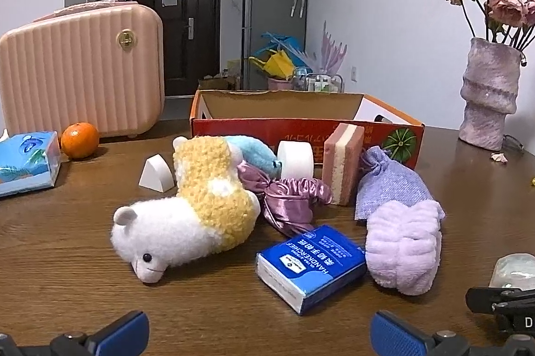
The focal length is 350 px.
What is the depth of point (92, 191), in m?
0.40
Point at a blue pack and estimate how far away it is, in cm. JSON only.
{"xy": [305, 268], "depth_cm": 24.1}
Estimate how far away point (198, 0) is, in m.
3.85
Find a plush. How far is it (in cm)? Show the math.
Position in the image: (212, 216)
Edges: (111, 234), (238, 178)
Size in the image = sqrt((238 - 111)^2 + (234 - 178)^2) = 139 px
True size ≈ 11.2 cm
Distance = focal length * true size / size in the image = 350 * 11.2 / 139 = 28.2 cm
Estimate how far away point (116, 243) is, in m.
0.25
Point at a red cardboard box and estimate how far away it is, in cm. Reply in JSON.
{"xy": [297, 126], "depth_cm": 42.4}
